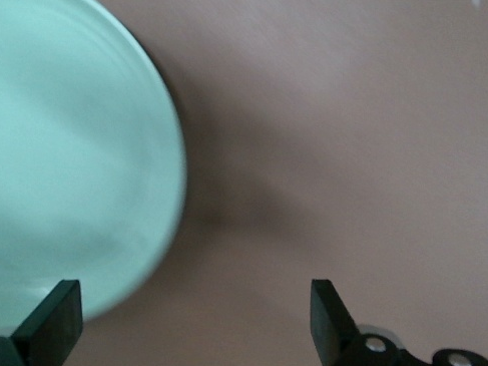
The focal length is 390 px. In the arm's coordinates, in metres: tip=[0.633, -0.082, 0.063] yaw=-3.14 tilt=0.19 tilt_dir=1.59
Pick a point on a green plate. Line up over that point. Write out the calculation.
Green plate: at (41, 176)
Where the gripper would land: (203, 211)
Offset right in the image ≈ -0.092 m
Offset up in the image ≈ 0.026 m
Image right, in the arm's axes = (cos(yaw), sin(yaw)) = (cos(-3.14), sin(-3.14)) = (-1.000, -0.002)
Image up, in the arm's axes = (-sin(yaw), cos(yaw)) = (0.002, -1.000)
Move = offset right · image right + offset up · image up = -0.092 · (-1.000, -0.002) + 0.026 · (0.002, -1.000) = (0.092, -0.026) m
New position = tip + move = (0.633, -0.082) + (0.092, -0.026) = (0.725, -0.108) m
Distance to move = √(0.092² + (-0.026)²) = 0.096 m
Already lined up (within 0.02 m)? 0.096 ≥ 0.02, so no
